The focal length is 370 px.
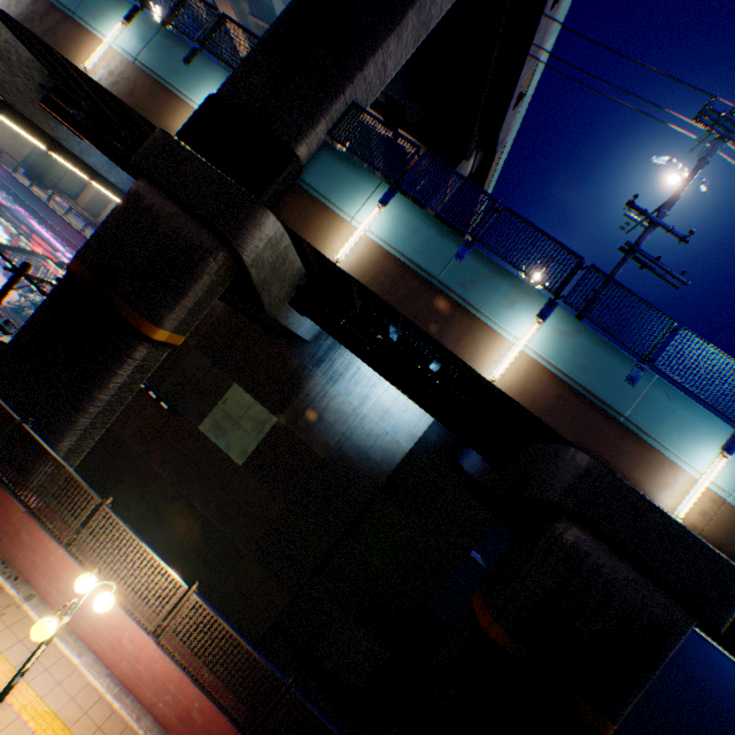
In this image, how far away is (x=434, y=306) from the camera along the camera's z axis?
949 cm

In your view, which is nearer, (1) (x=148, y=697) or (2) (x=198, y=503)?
(1) (x=148, y=697)

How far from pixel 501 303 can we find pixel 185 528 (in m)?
18.3

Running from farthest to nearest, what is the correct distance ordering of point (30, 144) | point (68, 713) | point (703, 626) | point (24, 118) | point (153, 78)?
point (30, 144) → point (24, 118) → point (153, 78) → point (703, 626) → point (68, 713)

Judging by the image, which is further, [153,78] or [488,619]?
[153,78]

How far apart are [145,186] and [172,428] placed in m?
12.9

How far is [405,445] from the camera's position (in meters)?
17.9

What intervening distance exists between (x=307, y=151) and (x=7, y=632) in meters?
12.0

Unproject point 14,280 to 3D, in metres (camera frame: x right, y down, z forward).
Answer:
(-10.05, -2.47, 10.46)

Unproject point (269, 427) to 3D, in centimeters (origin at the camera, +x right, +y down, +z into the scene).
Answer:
(-496, 305, 1858)

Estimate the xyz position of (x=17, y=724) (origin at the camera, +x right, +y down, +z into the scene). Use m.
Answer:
(-5.36, 5.47, 5.64)

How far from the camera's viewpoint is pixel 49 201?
1401 inches

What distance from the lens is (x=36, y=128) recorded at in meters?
16.9

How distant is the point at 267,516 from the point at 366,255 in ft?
46.5

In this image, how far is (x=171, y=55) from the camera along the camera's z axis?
10914mm

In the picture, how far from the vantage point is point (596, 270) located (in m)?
9.03

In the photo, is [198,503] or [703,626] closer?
[703,626]

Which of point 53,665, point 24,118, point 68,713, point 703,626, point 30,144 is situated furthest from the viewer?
point 30,144

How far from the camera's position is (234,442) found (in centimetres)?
1867

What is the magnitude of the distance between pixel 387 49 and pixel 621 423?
11.3m

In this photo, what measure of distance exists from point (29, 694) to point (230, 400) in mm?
13494

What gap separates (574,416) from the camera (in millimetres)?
8914

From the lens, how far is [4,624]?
6.56 meters
